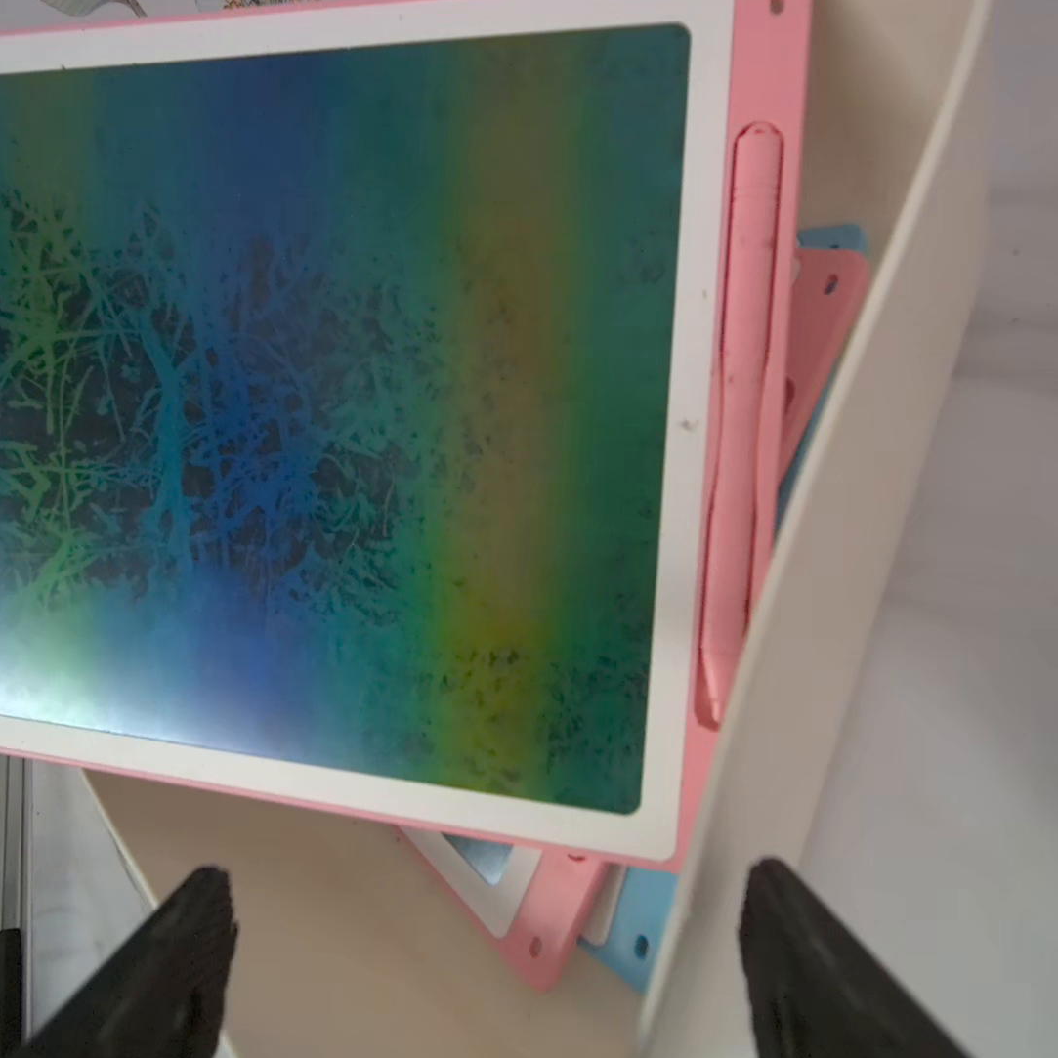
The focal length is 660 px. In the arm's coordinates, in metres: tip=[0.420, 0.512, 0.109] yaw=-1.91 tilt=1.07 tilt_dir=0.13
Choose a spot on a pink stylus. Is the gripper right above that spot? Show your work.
Pink stylus: pixel (744, 419)
Going straight down, the gripper lands at: (714, 902)
Offset right in the image ≈ 0.040 m
Offset up in the image ≈ 0.083 m
Image right, in the arm's axes = (cos(yaw), sin(yaw)) = (cos(-1.91), sin(-1.91)) = (-0.333, -0.943)
Image up, in the arm's axes = (-sin(yaw), cos(yaw)) = (0.943, -0.333)
Move = offset right · image right + offset up · image up = 0.040 · (-0.333, -0.943) + 0.083 · (0.943, -0.333) = (0.065, -0.065) m
New position = tip + move = (0.420, 0.512) + (0.065, -0.065) = (0.485, 0.447) m
Length of the move = √(0.065² + (-0.065)²) = 0.092 m
Lined up (within 0.02 m)? 0.092 ≥ 0.02, so no
